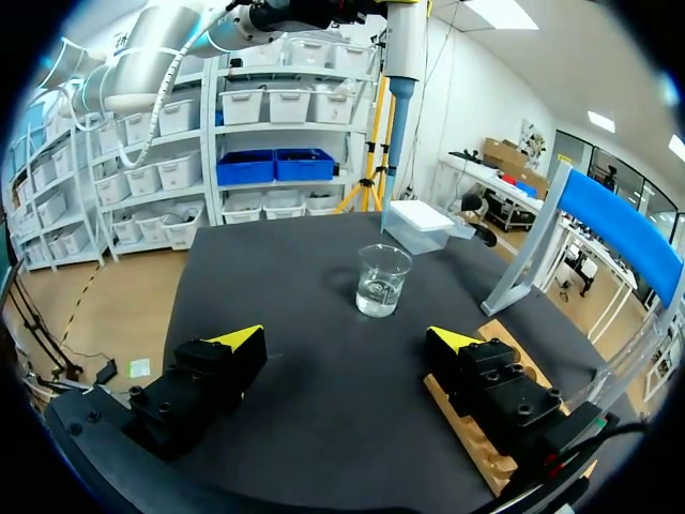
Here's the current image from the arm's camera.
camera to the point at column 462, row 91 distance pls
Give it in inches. Looks like 81.3 inches.
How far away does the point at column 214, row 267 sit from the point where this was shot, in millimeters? Depth: 347 millimeters.
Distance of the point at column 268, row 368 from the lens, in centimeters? It's roughly 21.6 centimeters from the lens.
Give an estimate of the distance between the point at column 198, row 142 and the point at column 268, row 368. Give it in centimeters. Just about 206.9 centimeters.
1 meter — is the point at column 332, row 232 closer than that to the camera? yes
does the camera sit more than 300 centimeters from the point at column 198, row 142 no
